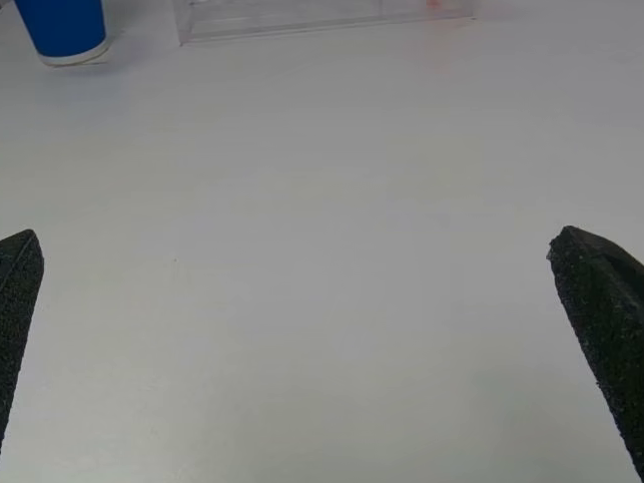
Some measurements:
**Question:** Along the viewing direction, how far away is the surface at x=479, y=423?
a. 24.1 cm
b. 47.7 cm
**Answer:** a

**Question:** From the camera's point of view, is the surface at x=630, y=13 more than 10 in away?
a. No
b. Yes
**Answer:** b

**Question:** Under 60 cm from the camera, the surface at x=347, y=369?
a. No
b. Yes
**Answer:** b

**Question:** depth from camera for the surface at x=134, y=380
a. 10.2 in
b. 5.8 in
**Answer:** a

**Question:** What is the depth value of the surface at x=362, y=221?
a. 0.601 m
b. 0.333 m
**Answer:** b

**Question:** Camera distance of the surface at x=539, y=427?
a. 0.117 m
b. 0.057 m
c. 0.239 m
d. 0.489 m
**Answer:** c

